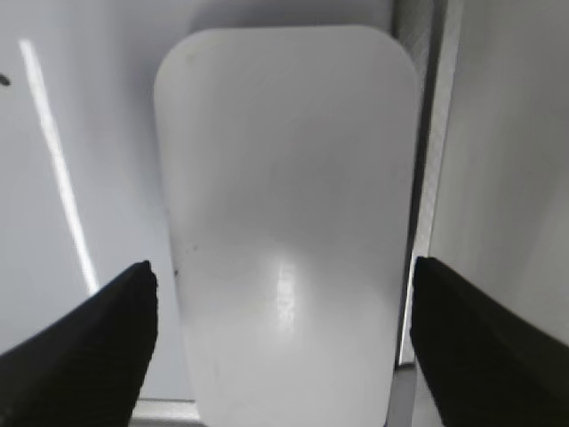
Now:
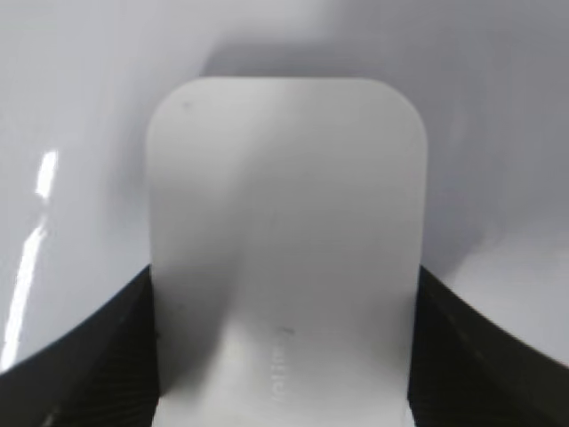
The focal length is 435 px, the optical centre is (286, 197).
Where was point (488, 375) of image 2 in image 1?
on the gripper
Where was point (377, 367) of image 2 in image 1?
out of view
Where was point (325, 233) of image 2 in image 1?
out of view
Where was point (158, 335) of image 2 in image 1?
on the gripper
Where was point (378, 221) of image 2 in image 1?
out of view
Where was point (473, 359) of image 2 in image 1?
on the gripper
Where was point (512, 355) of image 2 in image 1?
on the gripper
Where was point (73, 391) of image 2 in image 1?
on the gripper
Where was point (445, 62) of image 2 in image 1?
out of view
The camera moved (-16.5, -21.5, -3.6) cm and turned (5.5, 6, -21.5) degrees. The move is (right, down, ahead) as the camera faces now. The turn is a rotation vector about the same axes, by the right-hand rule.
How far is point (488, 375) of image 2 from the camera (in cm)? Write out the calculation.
In image 1: it moves with the camera, so can't triangulate
Depth by eye: about 6.8 cm
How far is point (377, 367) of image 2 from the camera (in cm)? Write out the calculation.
In image 1: out of view, so can't triangulate
Depth by eye: about 10.4 cm
